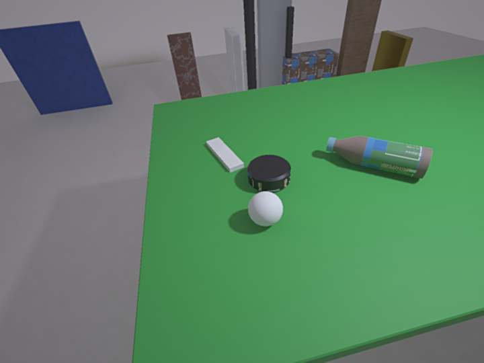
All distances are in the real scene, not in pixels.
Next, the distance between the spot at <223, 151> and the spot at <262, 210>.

9 inches.

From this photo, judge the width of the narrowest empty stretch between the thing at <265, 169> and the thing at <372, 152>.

4 inches.

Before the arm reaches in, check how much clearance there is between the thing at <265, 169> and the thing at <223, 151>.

1 inch.

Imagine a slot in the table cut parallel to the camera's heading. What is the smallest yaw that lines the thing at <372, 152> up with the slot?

59 deg.

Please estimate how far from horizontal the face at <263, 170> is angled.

0 deg.

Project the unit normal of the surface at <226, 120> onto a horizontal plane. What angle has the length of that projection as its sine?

0 deg.

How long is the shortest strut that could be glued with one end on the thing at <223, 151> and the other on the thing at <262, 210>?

5 inches.

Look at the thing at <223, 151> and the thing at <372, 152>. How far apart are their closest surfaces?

7 inches.

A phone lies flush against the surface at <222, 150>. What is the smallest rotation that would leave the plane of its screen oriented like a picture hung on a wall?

90 deg.

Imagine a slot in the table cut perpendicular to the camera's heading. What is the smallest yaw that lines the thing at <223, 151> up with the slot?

61 deg.

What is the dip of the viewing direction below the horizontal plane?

40 deg.

